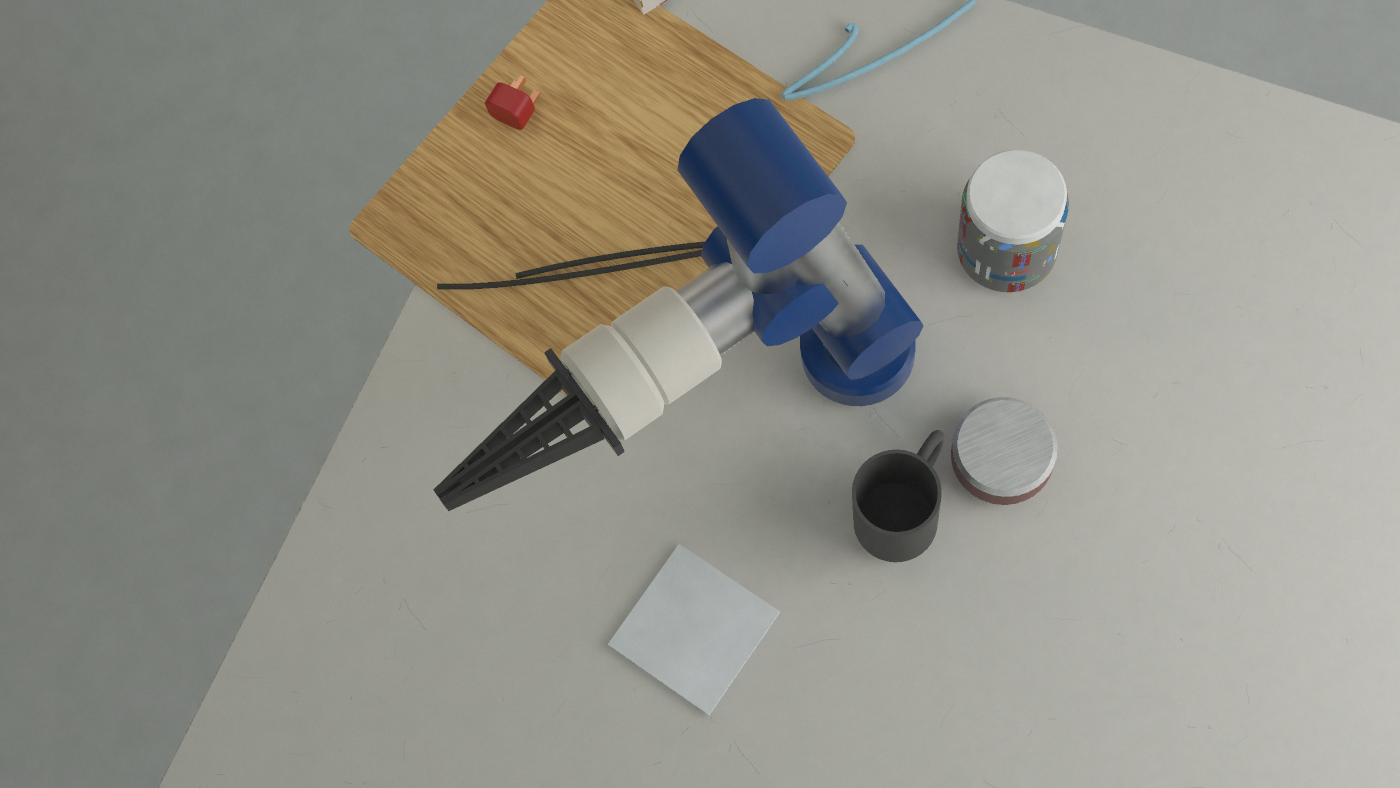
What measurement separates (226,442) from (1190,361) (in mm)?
1546

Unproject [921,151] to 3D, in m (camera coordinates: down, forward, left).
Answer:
(-0.216, 1.505, -0.198)

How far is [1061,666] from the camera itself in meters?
1.348

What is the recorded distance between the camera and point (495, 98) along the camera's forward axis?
1.524 metres

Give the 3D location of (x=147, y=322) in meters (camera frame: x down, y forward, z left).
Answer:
(-0.109, 2.565, 0.840)

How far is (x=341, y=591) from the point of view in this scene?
4.683ft

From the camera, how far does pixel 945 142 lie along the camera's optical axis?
150.6 cm

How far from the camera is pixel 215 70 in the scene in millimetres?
2697

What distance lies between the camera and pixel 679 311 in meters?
1.176

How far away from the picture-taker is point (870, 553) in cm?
139.1

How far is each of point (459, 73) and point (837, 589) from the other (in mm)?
1511

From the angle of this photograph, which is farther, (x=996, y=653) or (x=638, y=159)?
(x=638, y=159)

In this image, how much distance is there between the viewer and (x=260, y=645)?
1.419 m

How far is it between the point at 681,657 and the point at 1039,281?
44.2 cm

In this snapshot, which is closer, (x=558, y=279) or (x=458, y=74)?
(x=558, y=279)

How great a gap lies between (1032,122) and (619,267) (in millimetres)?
390

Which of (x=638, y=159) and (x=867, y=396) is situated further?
(x=638, y=159)
